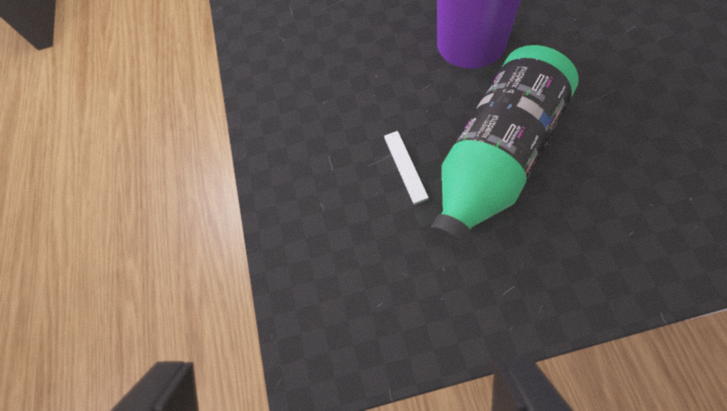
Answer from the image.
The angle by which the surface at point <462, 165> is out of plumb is 50 degrees.
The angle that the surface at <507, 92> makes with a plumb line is 68 degrees.
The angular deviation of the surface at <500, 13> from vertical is 2 degrees.
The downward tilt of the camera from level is 66 degrees.
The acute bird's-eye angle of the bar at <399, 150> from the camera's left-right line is 71 degrees.
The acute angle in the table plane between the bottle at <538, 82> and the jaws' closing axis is 58 degrees.
